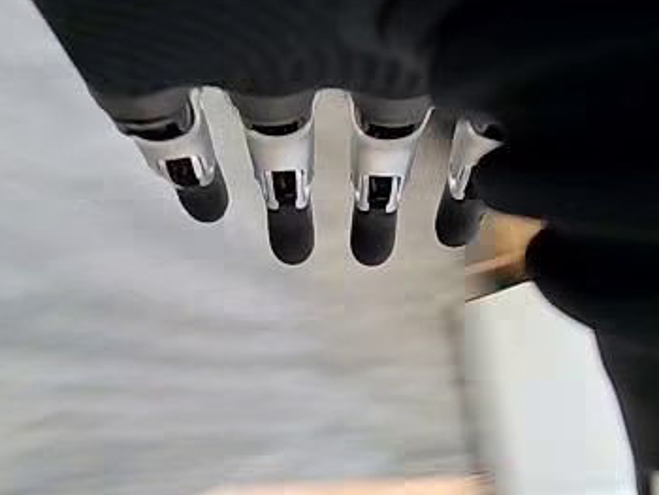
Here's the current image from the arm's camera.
<question>What's the depth to the spot at (x=588, y=324), in centimeters?</question>
<answer>approximately 6.7 cm</answer>
<question>How far away from the viewer does the spot at (x=358, y=27) sit, in centimeters?</question>
<answer>approximately 6.5 cm</answer>
<question>Has the spot at (x=211, y=386) got more than 200 cm of space between it and the camera?</question>
<answer>no</answer>
